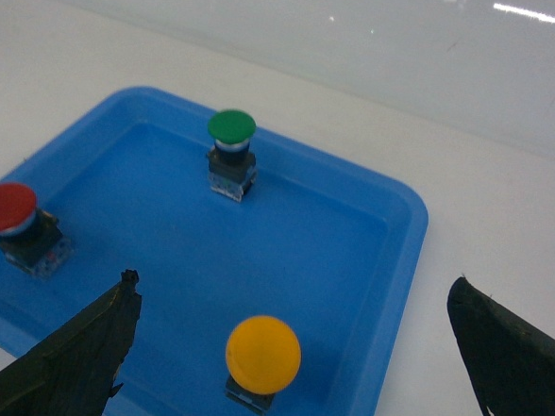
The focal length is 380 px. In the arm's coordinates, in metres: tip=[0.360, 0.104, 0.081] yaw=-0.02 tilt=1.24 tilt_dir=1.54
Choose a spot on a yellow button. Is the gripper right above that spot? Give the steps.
Yellow button: at (262, 355)
Spot straight below the gripper: (269, 399)
Gap right in the image ~ -0.003 m
Gap up in the image ~ 0.020 m
Image right, in the arm's axes = (cos(yaw), sin(yaw)) = (cos(-0.02), sin(-0.02)) = (1.000, -0.020)
Image up, in the arm's axes = (-sin(yaw), cos(yaw)) = (0.020, 1.000)
Move = gap right * image right + gap up * image up = -0.003 * (1.000, -0.020) + 0.020 * (0.020, 1.000) = (-0.003, 0.020) m
Goal = tip + move = (0.360, 0.104) + (-0.003, 0.020) = (0.357, 0.124) m
Length of the move = sqrt((-0.003)**2 + 0.020**2) = 0.02022 m
Lined up (within 0.02 m)? 0.02022 >= 0.02, so no
